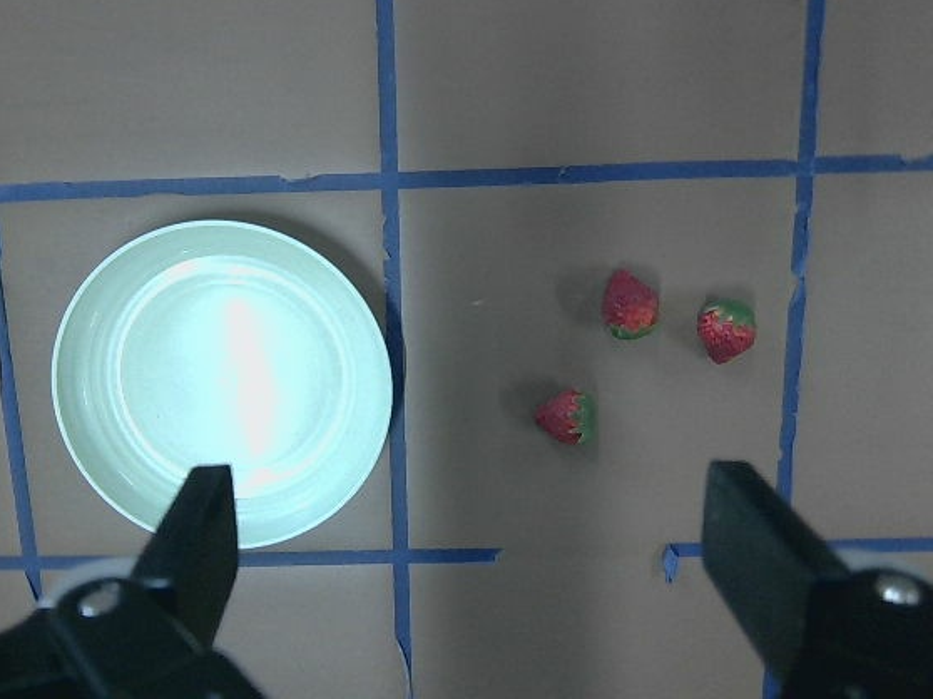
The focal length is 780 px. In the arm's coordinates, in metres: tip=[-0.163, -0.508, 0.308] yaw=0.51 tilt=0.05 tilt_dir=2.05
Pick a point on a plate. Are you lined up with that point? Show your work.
Plate: at (218, 343)
Where the gripper would land: (442, 280)
Error right in the image ≈ -0.133 m
Error up in the image ≈ -0.035 m
Image right, in the arm's axes = (cos(yaw), sin(yaw)) = (cos(0.51), sin(0.51)) = (0.873, 0.488)
Image up, in the arm's axes = (-sin(yaw), cos(yaw)) = (-0.488, 0.873)
Move = error right * image right + error up * image up = -0.133 * (0.873, 0.488) + (-0.035) * (-0.488, 0.873) = (-0.099, -0.095) m
Target = tip + move = (-0.163, -0.508) + (-0.099, -0.095) = (-0.262, -0.603) m
Distance to move = sqrt((-0.099)^2 + (-0.095)^2) = 0.137 m
Lined up (within 0.02 m)? 0.137 >= 0.02, so no
